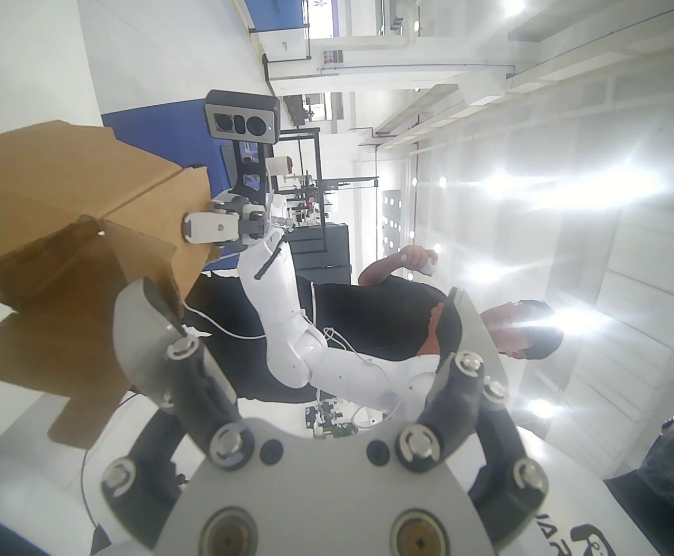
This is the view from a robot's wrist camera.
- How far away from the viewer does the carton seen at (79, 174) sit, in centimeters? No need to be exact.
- 11 cm
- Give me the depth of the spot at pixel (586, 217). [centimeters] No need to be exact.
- 382 cm
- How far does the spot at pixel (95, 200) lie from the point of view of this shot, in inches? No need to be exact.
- 4 in
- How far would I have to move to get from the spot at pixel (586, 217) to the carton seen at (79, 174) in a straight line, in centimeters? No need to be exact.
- 577 cm
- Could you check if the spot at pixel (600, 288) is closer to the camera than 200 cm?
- no
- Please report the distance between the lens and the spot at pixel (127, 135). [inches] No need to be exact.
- 21 in
